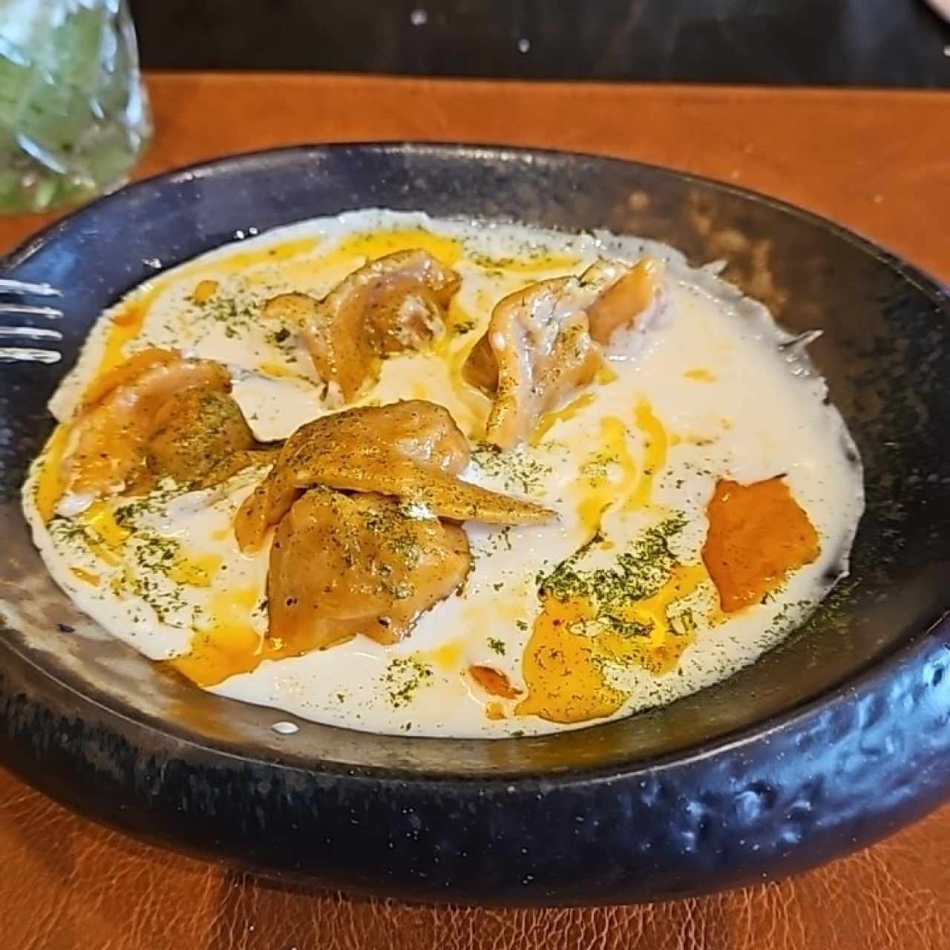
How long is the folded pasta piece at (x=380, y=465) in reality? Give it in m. About 0.052 meters.
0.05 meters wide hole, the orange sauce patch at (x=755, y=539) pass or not Yes.
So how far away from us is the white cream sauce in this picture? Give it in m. 0.385 meters, roughly.
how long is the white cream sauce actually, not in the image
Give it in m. It comes to about 0.160 meters.
